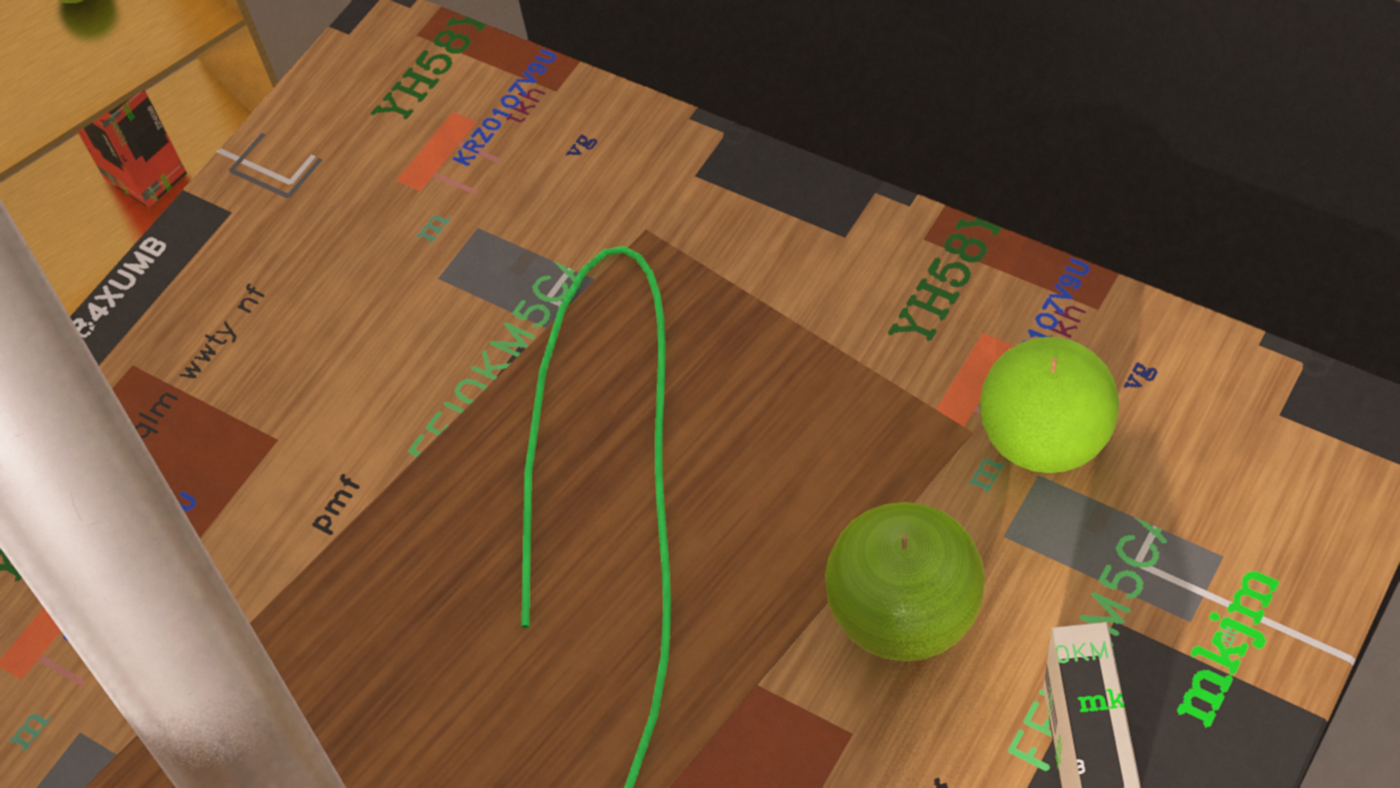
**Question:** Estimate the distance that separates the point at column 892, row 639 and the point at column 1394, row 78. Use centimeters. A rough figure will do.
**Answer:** 44 centimetres.

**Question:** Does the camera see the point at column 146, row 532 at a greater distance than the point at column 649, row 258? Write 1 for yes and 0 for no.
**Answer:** 0

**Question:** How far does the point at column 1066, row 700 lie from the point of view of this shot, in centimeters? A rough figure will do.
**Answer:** 87 centimetres.

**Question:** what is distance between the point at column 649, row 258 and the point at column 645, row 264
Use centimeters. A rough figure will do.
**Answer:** 1 centimetre.

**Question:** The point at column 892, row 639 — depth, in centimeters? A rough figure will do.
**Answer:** 92 centimetres.

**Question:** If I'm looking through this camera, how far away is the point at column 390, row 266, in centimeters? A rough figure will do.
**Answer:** 113 centimetres.

